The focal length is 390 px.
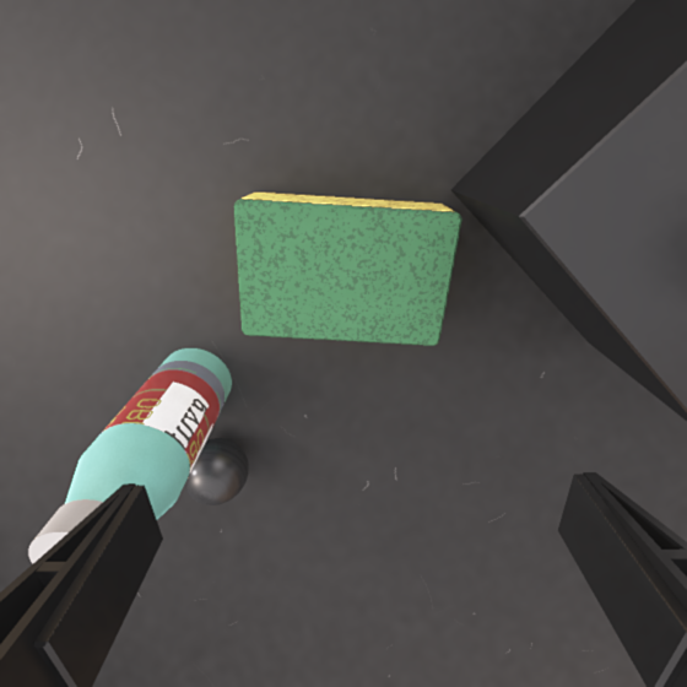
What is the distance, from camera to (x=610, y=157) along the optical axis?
0.342 feet

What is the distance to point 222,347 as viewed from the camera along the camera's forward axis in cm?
22.7

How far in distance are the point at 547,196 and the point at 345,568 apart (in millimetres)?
310

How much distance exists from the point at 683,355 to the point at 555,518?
8.06 inches

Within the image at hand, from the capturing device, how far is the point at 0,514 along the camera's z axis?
0.957 ft

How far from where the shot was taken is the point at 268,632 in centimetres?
35.8

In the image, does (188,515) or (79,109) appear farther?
(188,515)

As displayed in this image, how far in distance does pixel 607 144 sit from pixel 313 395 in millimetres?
185

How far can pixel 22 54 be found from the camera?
0.543 feet

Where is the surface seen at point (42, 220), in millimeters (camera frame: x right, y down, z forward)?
(-152, -62, 196)

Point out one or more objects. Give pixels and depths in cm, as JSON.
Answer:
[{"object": "bottle", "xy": [147, 442], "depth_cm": 15.8}, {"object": "sponge", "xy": [344, 268], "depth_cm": 17.1}, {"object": "ball", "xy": [217, 472], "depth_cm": 22.5}]

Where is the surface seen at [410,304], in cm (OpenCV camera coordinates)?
(3.1, -1.8, 17.8)

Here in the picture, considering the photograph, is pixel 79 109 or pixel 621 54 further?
pixel 79 109

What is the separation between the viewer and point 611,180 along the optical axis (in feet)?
0.351

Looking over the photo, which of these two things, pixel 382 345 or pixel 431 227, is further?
pixel 382 345

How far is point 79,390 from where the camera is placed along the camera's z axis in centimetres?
24.1

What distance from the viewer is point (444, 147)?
0.179 metres

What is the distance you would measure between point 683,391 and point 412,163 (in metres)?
0.141
